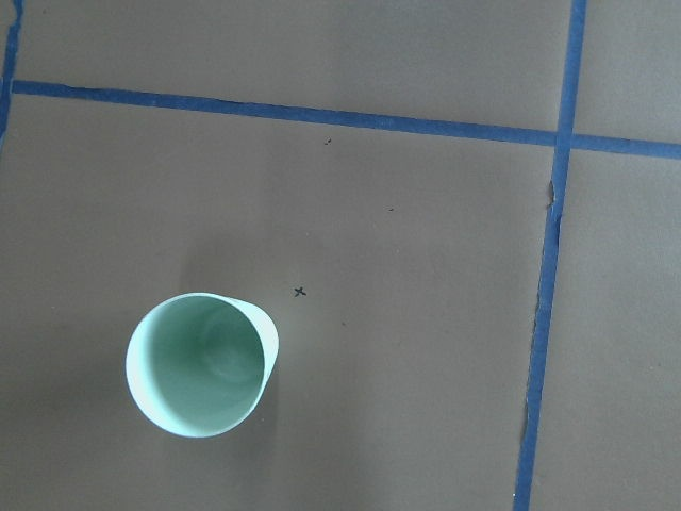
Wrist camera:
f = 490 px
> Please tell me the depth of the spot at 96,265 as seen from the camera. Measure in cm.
35.1
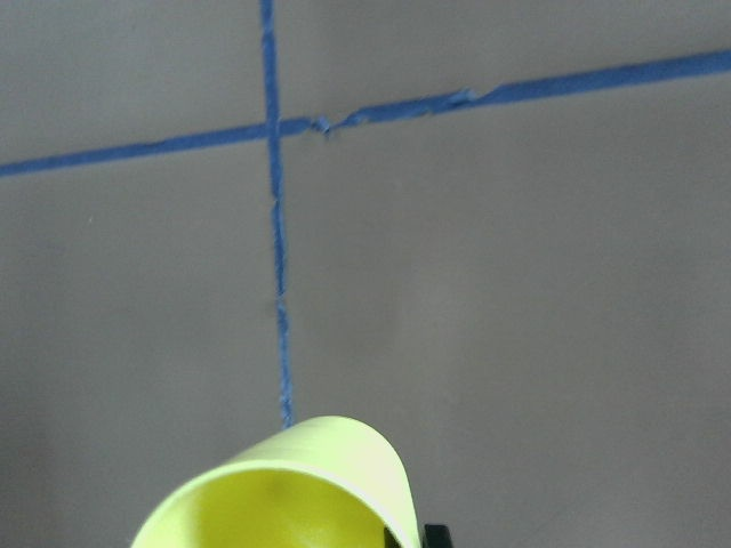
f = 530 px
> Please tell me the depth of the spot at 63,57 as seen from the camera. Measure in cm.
39.8
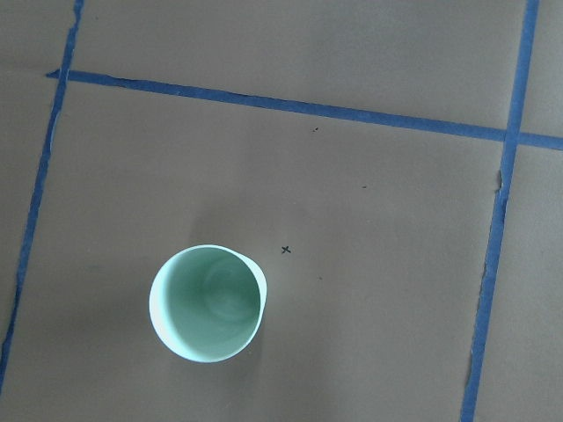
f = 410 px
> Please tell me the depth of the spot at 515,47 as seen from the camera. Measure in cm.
33.4
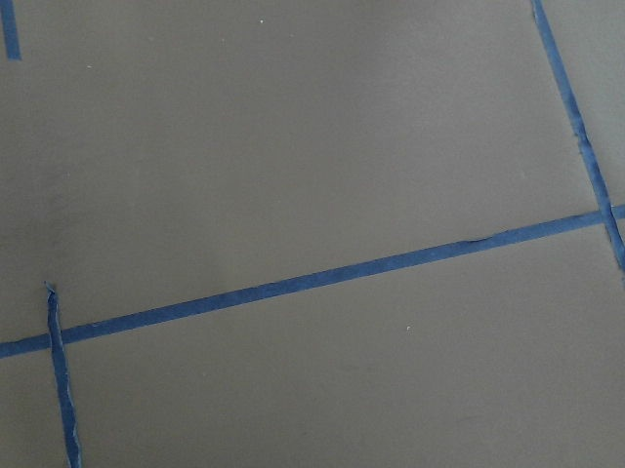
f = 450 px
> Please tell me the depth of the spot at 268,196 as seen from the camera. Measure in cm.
31.9
